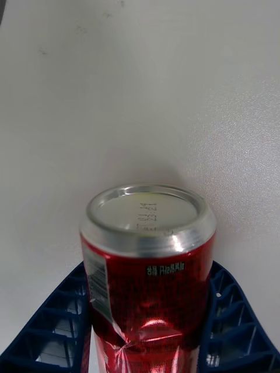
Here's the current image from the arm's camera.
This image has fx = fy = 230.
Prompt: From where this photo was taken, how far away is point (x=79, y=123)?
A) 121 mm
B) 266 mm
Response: A) 121 mm

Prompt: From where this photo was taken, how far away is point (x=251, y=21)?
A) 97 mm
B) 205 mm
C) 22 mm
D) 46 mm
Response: A) 97 mm

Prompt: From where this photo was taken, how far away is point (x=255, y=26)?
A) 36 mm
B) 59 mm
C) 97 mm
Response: C) 97 mm

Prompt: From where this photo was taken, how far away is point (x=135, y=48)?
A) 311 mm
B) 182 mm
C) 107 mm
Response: C) 107 mm

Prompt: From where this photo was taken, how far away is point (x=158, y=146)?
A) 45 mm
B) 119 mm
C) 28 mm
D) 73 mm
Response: B) 119 mm

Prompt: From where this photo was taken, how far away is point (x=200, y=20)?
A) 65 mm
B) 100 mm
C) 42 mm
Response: B) 100 mm

